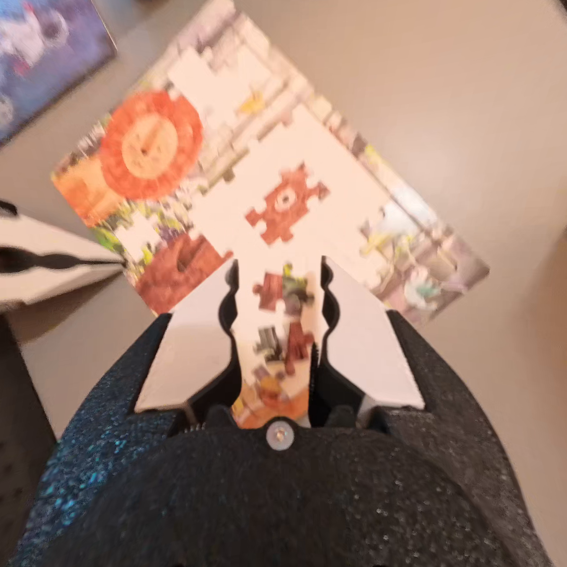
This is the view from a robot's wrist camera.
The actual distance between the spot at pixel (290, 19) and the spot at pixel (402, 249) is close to 19.5cm.
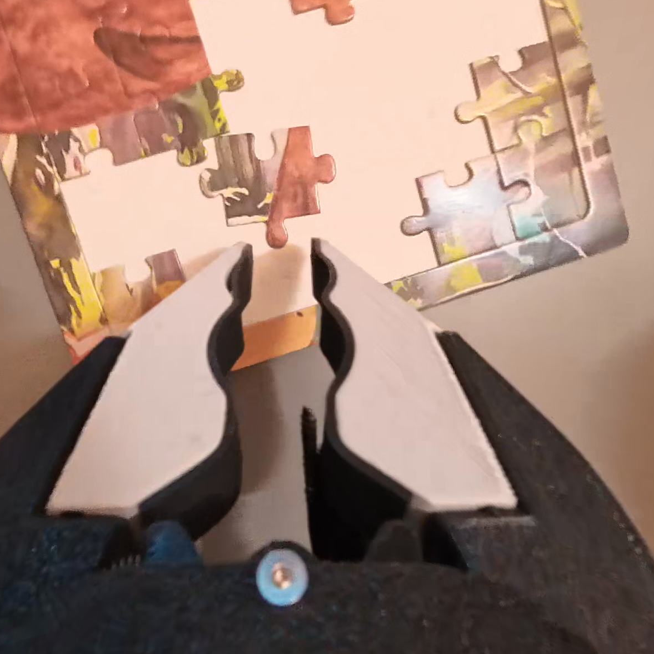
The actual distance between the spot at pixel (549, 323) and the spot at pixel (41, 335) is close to 19.1cm.
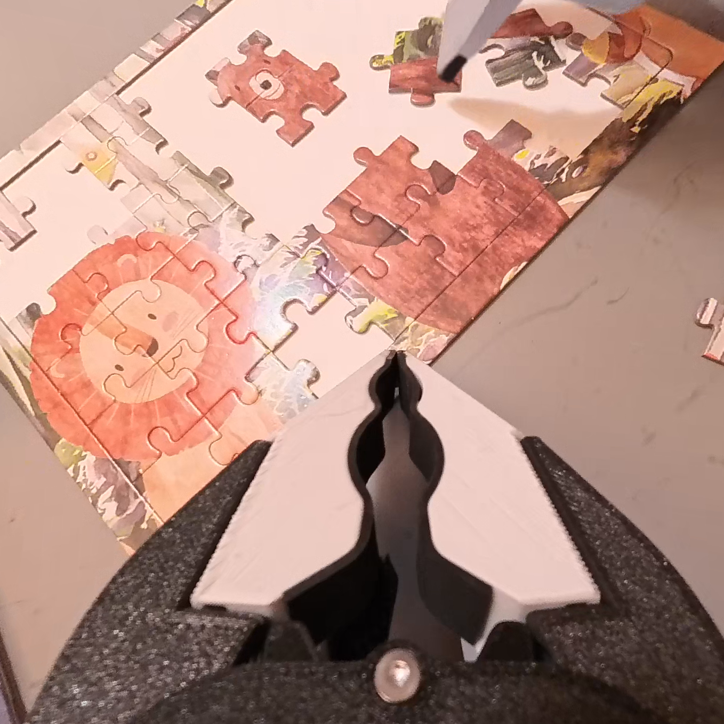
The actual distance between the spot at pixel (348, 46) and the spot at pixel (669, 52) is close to 13.9cm.
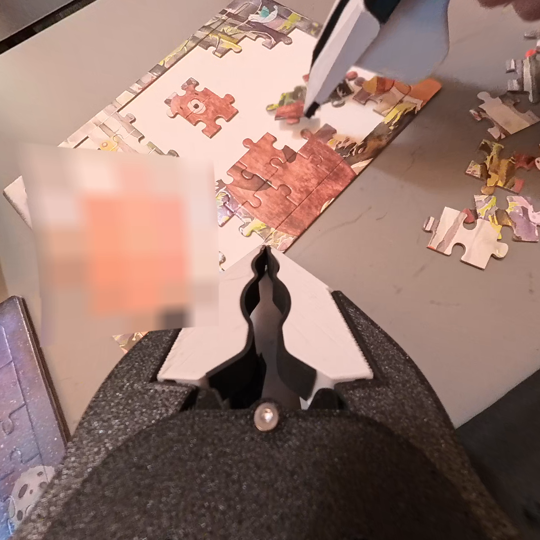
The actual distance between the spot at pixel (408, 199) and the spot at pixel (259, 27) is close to 21.6cm.
